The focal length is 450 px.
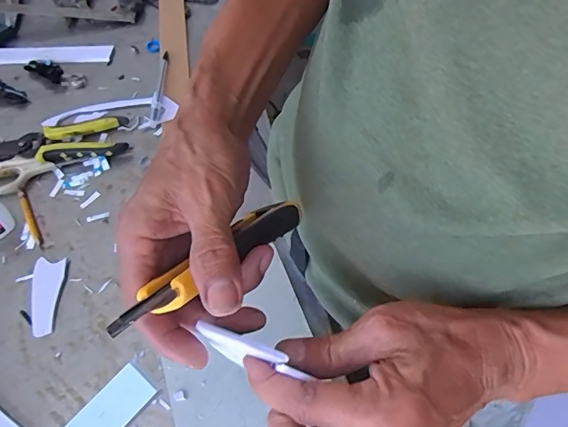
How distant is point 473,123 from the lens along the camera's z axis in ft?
0.694

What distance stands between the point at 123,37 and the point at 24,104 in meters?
0.174

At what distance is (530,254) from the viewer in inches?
9.38

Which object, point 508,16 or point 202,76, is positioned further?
point 202,76

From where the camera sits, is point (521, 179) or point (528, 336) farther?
point (528, 336)

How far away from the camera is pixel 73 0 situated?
718 millimetres

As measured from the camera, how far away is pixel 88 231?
49.1 cm

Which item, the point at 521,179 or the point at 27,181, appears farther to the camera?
the point at 27,181

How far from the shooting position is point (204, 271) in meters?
0.227

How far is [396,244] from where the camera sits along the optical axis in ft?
0.873

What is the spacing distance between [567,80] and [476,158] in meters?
0.048

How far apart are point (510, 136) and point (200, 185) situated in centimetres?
15.4

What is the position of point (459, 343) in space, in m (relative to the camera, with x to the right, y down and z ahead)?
(0.089, 0.066, 0.228)

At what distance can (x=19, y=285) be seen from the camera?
1.491 feet

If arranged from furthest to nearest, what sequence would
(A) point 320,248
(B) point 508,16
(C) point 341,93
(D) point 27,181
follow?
(D) point 27,181 > (A) point 320,248 > (C) point 341,93 > (B) point 508,16

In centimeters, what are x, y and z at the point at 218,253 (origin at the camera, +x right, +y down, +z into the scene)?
(-3.3, 2.0, 22.9)

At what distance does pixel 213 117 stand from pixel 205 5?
547 millimetres

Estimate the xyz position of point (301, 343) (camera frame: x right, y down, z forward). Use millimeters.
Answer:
(10, 73, 254)

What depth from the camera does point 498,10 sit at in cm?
18.5

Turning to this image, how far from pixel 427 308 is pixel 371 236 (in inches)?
2.18

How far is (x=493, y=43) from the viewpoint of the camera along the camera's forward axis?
0.635 feet

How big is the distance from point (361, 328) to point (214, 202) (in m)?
0.102

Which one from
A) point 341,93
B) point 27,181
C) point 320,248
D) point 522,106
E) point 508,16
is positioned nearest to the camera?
point 508,16
